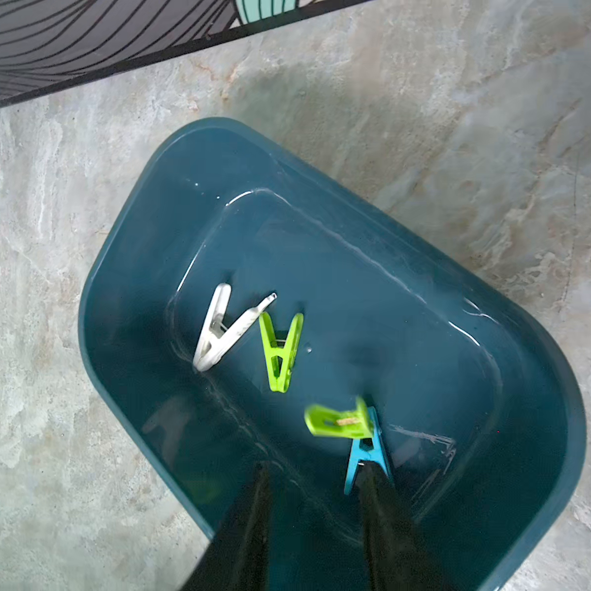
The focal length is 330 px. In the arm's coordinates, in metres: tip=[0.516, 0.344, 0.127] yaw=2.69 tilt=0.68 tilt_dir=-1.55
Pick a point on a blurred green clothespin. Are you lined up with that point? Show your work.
Blurred green clothespin: pixel (334, 422)
Going straight down, the gripper lands at: (369, 408)
Error right in the picture ≈ -0.022 m
Error up in the picture ≈ -0.008 m
Picture right, in the arm's axes = (cos(yaw), sin(yaw)) = (cos(2.69), sin(2.69)) = (-0.900, 0.436)
Picture up, in the arm's axes = (-sin(yaw), cos(yaw)) = (-0.436, -0.900)
Move = error right × picture right + error up × picture up = -0.022 × (-0.900, 0.436) + (-0.008) × (-0.436, -0.900) = (0.023, -0.002) m
Goal = tip + move = (0.516, 0.344) + (0.023, -0.002) = (0.539, 0.342) m
Length of the move = √(0.023² + (-0.002)²) = 0.023 m
Lined up (within 0.02 m)? 0.023 ≥ 0.02, so no
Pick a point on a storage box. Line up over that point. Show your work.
Storage box: pixel (144, 230)
Going straight down, the gripper lands at: (369, 408)
Error right in the picture ≈ -0.143 m
Error up in the picture ≈ 0.105 m
Picture right, in the arm's axes = (cos(yaw), sin(yaw)) = (cos(2.69), sin(2.69)) = (-0.900, 0.436)
Picture up, in the arm's axes = (-sin(yaw), cos(yaw)) = (-0.436, -0.900)
Move = error right × picture right + error up × picture up = -0.143 × (-0.900, 0.436) + 0.105 × (-0.436, -0.900) = (0.083, -0.157) m
Goal = tip + move = (0.516, 0.344) + (0.083, -0.157) = (0.599, 0.187) m
Length of the move = √(0.083² + (-0.157)²) = 0.178 m
Lined up to begin with (within 0.02 m)? 0.178 ≥ 0.02, so no
